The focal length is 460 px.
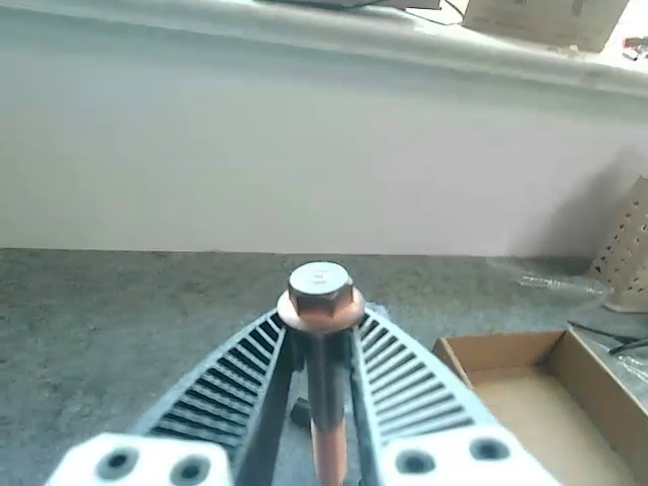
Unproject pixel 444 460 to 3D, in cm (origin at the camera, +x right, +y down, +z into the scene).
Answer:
(1.9, 3.5, 7.4)

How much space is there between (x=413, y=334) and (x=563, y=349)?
146mm

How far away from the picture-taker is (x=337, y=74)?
0.46m

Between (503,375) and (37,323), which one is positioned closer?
(37,323)

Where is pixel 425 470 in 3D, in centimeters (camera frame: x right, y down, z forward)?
(1.7, 3.7, 7.5)

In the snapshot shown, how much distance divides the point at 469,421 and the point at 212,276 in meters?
0.45

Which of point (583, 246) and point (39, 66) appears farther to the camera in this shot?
point (583, 246)

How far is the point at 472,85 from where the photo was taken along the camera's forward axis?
504 mm

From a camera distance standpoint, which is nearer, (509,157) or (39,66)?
(39,66)

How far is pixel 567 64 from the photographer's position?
0.50 m

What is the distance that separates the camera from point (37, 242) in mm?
483

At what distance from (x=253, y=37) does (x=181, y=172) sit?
0.513 ft

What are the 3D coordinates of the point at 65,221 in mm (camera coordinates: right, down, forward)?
(-270, -23, 479)

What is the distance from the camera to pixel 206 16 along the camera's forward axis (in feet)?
1.28

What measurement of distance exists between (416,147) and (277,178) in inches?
6.51

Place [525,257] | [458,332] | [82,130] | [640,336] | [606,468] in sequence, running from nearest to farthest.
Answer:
[606,468] → [82,130] → [458,332] → [640,336] → [525,257]

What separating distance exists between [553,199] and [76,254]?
0.60m

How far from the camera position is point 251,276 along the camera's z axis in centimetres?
52.6

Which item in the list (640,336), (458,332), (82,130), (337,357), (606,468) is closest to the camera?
(337,357)

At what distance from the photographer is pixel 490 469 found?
0.07m

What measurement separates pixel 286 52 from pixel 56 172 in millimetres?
253

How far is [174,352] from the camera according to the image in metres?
0.41

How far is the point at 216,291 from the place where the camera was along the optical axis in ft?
1.62
